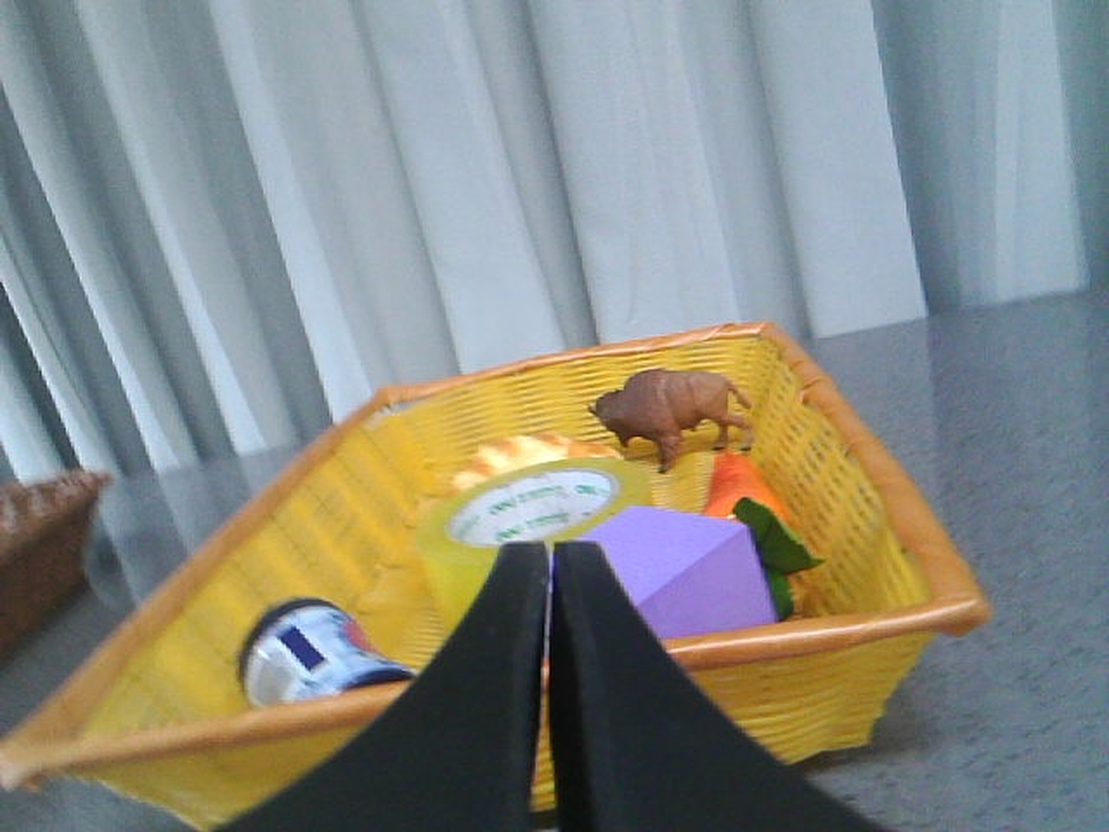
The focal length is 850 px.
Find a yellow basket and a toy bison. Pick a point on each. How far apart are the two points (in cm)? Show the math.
Yellow basket: pixel (884, 550), depth ≈ 27.8 cm
Toy bison: pixel (661, 403), depth ≈ 50.2 cm
Difference in the image plane ≈ 6.2 cm
Depth difference = 50.2 - 27.8 = 22.4 cm
Total distance = √(difference in the image plane² + depth difference²) = √(6.2² + 22.4²) = 23.2 cm
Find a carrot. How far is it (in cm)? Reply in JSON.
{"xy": [737, 477], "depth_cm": 40.1}
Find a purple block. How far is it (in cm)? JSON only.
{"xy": [687, 567], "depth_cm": 27.4}
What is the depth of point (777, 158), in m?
0.721
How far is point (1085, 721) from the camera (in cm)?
26.7
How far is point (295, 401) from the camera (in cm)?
83.2
